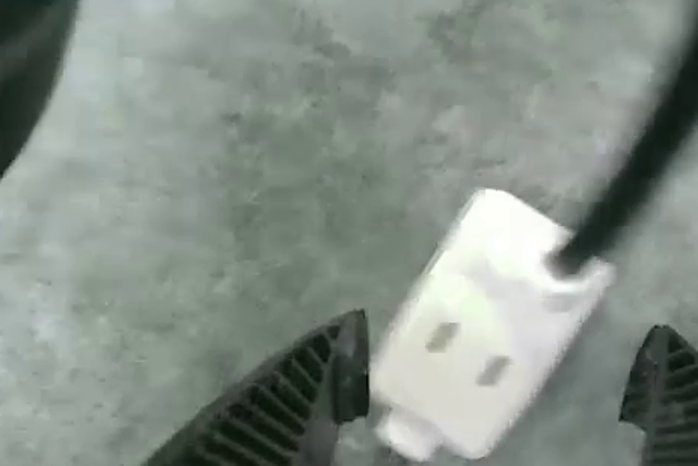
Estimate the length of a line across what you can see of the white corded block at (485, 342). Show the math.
True span ≈ 3.1 cm
Opposite edges: (411, 293), (544, 382)
Apparent span = √((544 - 411)² + (382 - 293)²) = 160 px
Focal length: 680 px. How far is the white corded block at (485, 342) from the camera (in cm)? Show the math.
Depth = focal length · true span / apparent span = 680 · 3.1 / 160 = 13.2 cm
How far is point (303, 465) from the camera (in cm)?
9.3
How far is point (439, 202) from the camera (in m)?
0.155
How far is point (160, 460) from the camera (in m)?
0.088
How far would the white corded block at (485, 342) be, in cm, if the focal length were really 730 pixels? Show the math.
Depth = focal length · true span / apparent span = 730 · 3.1 / 160 = 14.1 cm
